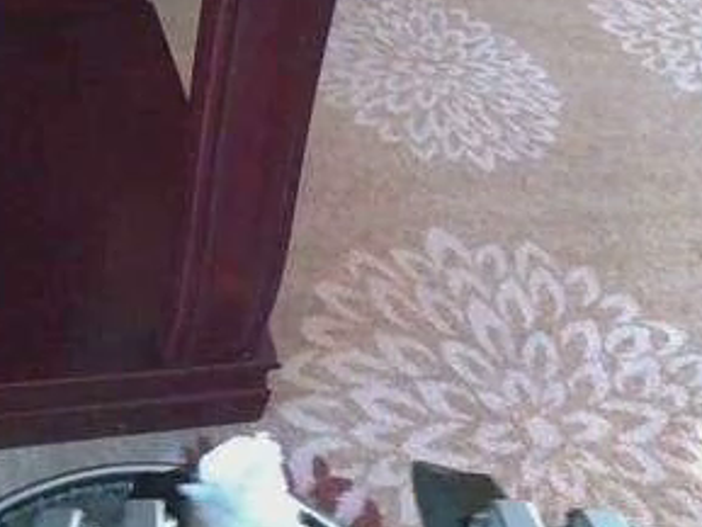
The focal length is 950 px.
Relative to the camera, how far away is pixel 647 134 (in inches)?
45.65

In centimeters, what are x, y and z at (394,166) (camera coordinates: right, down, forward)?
(4.3, -9.9, 97.8)

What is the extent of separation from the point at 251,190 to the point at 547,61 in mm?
734

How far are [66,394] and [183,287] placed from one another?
0.109 m

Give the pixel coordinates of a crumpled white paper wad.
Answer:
[246,508]

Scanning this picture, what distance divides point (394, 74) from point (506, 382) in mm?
426

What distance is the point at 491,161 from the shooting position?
103.4cm

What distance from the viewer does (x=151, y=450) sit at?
2.202 feet

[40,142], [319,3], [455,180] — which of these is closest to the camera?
[319,3]

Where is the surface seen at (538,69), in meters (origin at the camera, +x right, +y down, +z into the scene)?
(0.227, -0.238, 1.190)

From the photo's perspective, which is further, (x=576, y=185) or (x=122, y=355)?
(x=576, y=185)

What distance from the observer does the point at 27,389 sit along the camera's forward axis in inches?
23.50

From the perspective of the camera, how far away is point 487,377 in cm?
81.9

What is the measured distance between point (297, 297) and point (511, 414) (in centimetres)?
20.3

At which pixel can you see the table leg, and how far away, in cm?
[256, 54], 52.6 cm

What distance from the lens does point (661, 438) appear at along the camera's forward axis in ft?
2.740

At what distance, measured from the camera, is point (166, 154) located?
771mm

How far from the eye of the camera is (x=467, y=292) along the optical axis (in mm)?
883

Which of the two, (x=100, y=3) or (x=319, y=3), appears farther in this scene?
(x=100, y=3)
